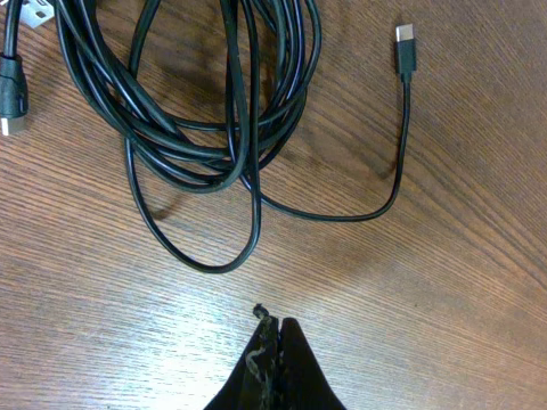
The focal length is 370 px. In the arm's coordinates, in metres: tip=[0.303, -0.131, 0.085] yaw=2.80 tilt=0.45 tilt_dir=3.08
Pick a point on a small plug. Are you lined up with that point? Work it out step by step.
Small plug: pixel (10, 85)
Spot straight below the gripper: (199, 213)
Offset right in the picture ≈ -0.063 m
Offset up in the picture ≈ 0.060 m
Picture right, in the arm's axes = (cos(yaw), sin(yaw)) = (cos(2.80), sin(2.80)) = (-0.942, 0.335)
Picture up, in the arm's axes = (-sin(yaw), cos(yaw)) = (-0.335, -0.942)
Move = offset right × picture right + offset up × picture up = -0.063 × (-0.942, 0.335) + 0.060 × (-0.335, -0.942) = (0.039, -0.078) m
Target = tip + move = (0.303, -0.131) + (0.039, -0.078) = (0.342, -0.209) m
Distance to move = √(0.039² + (-0.078)²) = 0.087 m
Lined up (within 0.02 m)? 0.087 ≥ 0.02, so no
